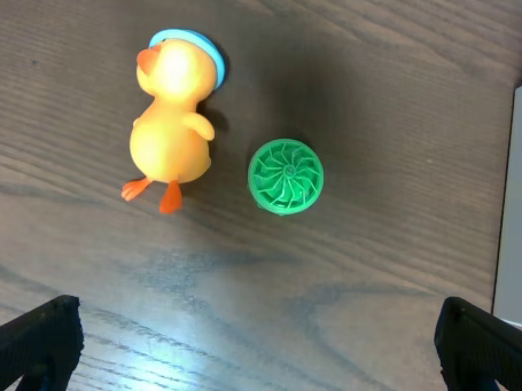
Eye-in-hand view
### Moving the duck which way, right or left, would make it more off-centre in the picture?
Left

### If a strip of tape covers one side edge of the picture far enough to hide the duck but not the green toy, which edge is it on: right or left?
Left

